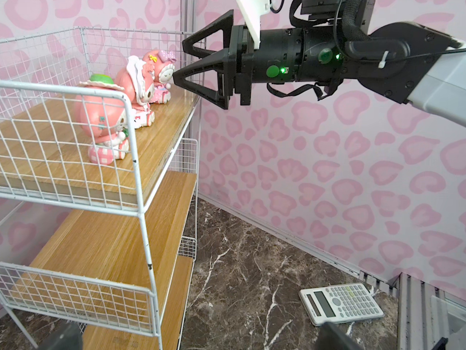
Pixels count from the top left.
Prompt: Is the pink figurine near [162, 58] situated to the left of the gripper? Write 1 for yes and 0 for no.
Response: 1

Prompt: Look at the pink doll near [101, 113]. Is the pink figurine closer to the camera than that, or farther?
Response: farther

Prompt: Which direction, right or left, takes the gripper farther from the pink doll?
Response: right

Prompt: To drag the pink doll across to the pink figurine, does it go up or down in the image?
Response: up

